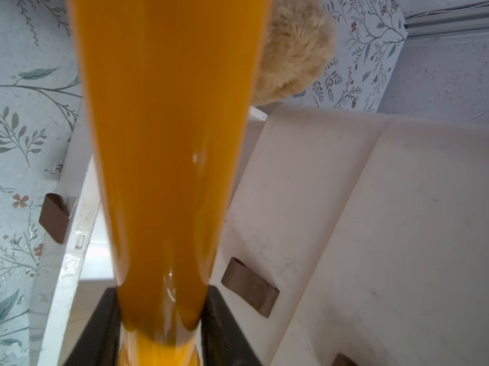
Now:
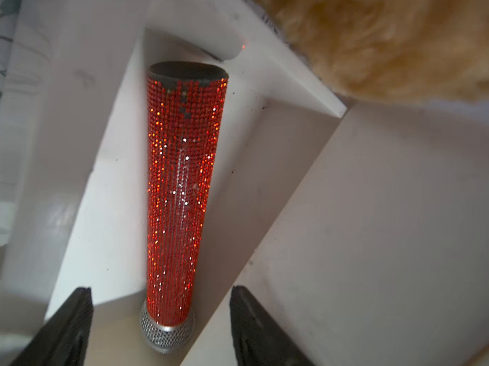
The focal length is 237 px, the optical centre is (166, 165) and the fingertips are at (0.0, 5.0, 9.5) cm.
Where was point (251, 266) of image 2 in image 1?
[225, 224]
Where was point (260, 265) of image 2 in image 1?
[230, 221]
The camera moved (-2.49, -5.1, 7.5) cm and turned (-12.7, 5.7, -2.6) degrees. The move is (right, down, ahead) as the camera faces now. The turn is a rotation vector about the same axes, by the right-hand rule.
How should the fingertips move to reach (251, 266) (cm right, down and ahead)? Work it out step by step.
Match in image 1: (225, 224)
Lens distortion: small
With the camera's turn undone = (225, 224) rotated by (12.7, -5.7, 2.6) degrees = (198, 172)
Shift in y = 172 - 266 = -94 px
Pixels from centre = 172 - 165 = 7 px
Depth = (focal length * move down - pixels from centre * move ahead) / shift = (237 * (-5.1) - 7 * 7.5) / (-94) = (-1208.7 - 52.5) / (-94) = -1261.2 / (-94) = 13.4 cm
Right of the camera: about 4.8 cm
Down from the camera: about 5.4 cm
Offset = (right, down, depth) - fingertips = (4.8, 5.4, 13.4) - (0.0, 5.0, 9.5) = (4.8, 0.4, 3.9) cm
Would the fingertips close on that exact spot? no
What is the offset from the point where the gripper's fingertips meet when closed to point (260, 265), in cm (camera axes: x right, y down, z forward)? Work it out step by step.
Match in image 1: (230, 221)
Lens distortion: small
With the camera's turn undone = (230, 221) rotated by (12.7, -5.7, 2.6) degrees = (203, 169)
Shift in y = 169 - 265 = -96 px
Pixels from centre = 169 - 165 = 4 px
Depth = (focal length * move down - pixels from centre * move ahead) / shift = (237 * (-5.1) - 4 * 7.5) / (-96) = (-1208.7 - 30) / (-96) = -1238.7 / (-96) = 12.9 cm
Right of the camera: about 5.1 cm
Down from the camera: about 5.2 cm
Offset = (right, down, depth) - fingertips = (5.1, 5.2, 12.9) - (0.0, 5.0, 9.5) = (5.1, 0.2, 3.4) cm
Would the fingertips close on that exact spot? no
